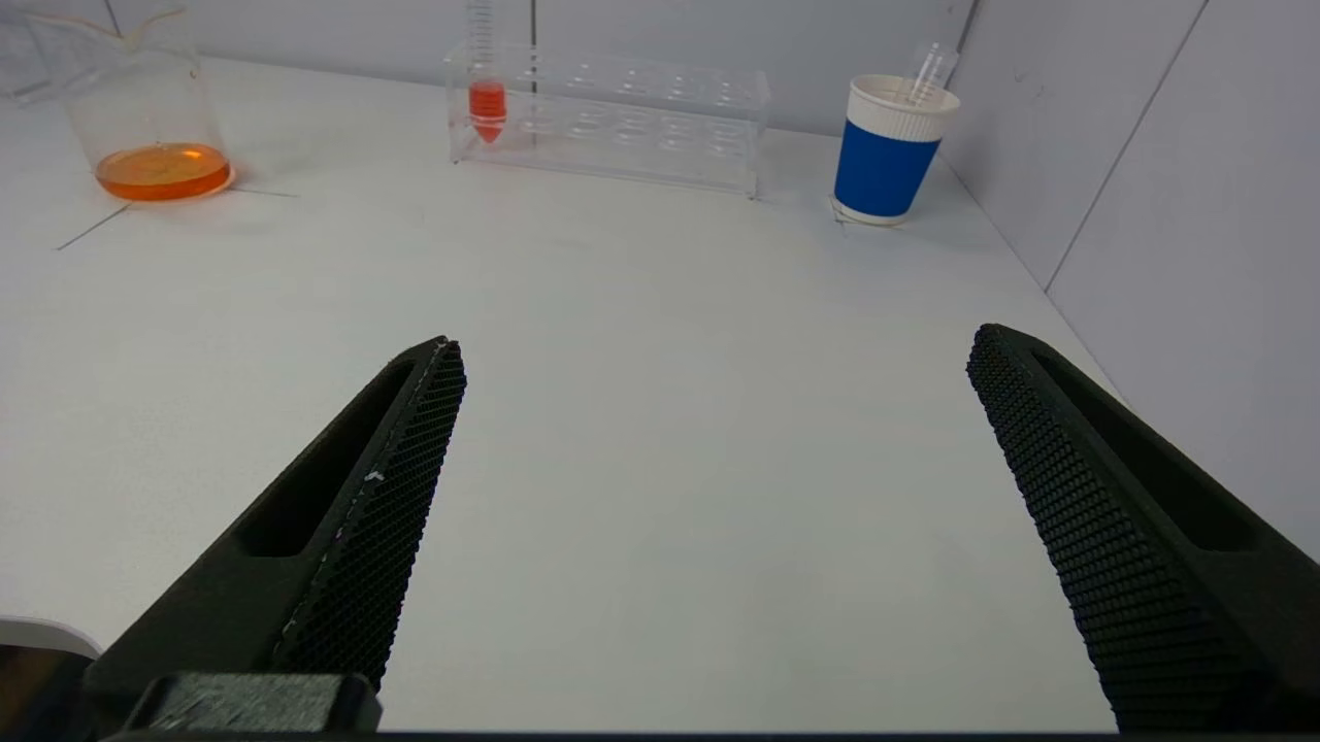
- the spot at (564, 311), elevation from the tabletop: 0 inches
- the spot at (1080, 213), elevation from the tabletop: 2 inches
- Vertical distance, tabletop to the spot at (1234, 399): 2 inches
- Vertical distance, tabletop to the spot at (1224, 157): 5 inches
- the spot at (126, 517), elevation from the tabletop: 0 inches
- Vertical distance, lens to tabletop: 8 inches
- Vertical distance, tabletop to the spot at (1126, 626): 6 inches
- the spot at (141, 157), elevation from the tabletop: 1 inch
